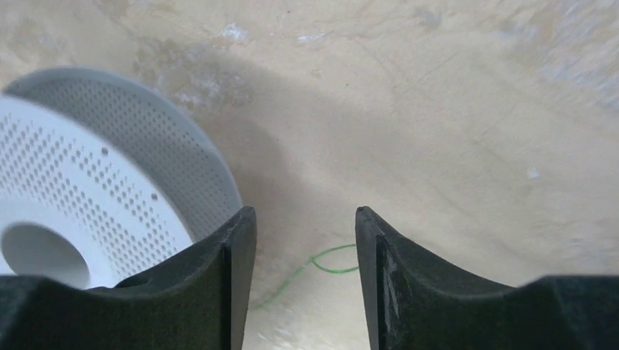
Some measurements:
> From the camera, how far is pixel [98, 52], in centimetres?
Looks like 34.4 centimetres.
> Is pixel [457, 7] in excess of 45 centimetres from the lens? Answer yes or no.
No
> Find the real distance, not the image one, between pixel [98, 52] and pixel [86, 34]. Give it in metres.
About 0.025 metres.
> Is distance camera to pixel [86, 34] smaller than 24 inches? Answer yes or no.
Yes
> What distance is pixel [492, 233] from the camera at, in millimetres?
Looks like 249 millimetres.
